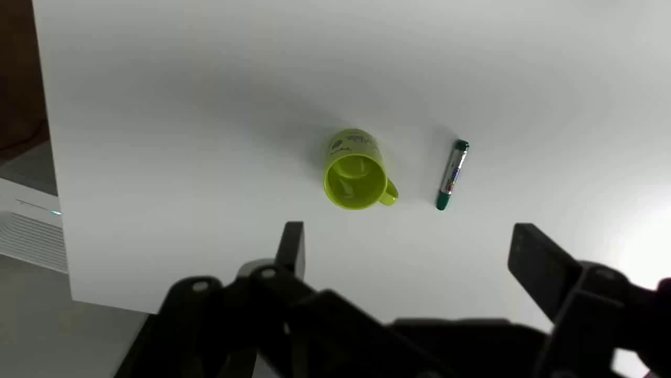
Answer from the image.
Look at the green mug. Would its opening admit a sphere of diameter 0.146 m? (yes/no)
No

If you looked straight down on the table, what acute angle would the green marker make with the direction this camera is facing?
About 10°

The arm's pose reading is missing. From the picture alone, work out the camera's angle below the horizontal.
About 61°

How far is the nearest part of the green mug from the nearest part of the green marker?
About 0.082 m

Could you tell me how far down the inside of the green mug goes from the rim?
About 0.085 m

